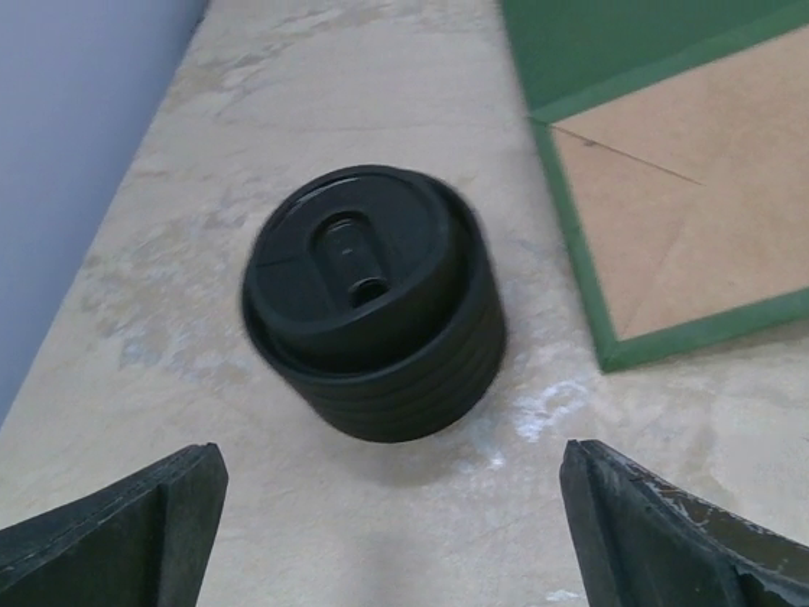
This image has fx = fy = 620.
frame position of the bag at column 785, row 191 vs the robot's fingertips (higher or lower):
higher
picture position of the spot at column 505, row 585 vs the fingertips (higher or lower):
lower
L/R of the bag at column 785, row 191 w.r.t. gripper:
right
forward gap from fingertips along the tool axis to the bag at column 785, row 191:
0.101 m
